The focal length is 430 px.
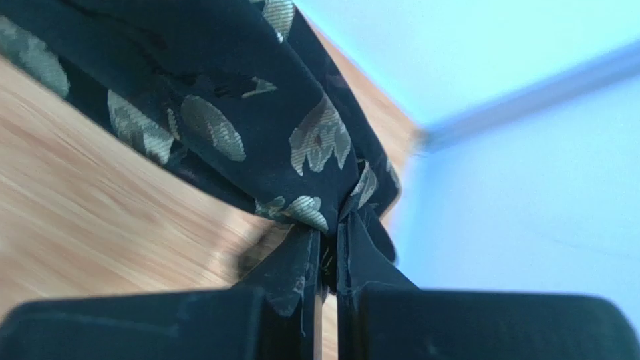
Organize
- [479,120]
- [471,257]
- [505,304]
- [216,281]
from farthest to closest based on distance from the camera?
1. [479,120]
2. [471,257]
3. [216,281]
4. [505,304]

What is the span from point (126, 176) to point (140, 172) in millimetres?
12

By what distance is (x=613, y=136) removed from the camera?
17.68 inches

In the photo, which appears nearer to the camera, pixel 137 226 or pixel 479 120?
pixel 137 226

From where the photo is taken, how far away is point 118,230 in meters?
0.360

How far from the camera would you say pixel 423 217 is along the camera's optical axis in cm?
58.0

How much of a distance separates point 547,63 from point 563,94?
4.2 centimetres

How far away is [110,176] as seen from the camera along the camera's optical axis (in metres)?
0.366

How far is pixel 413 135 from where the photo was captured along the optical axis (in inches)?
24.10

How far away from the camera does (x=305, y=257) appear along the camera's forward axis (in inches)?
3.90

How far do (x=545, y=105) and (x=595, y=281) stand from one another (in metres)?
0.225

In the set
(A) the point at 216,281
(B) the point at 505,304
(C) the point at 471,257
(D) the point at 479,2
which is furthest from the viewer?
(C) the point at 471,257

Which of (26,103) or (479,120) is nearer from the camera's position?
(26,103)

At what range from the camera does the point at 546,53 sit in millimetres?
493

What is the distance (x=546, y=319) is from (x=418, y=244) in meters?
0.552

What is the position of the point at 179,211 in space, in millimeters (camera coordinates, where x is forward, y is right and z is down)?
(393, -126, 29)

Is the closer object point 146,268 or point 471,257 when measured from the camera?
point 146,268

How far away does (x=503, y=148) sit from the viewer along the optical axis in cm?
54.3

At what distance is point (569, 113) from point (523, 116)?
5.6 cm

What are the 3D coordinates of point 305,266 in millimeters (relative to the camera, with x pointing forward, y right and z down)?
(94, -3, 19)

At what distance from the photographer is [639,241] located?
39.3 cm

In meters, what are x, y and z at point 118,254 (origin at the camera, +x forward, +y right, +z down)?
(0.355, -0.164, 0.061)

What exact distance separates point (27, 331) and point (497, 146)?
1.899 feet
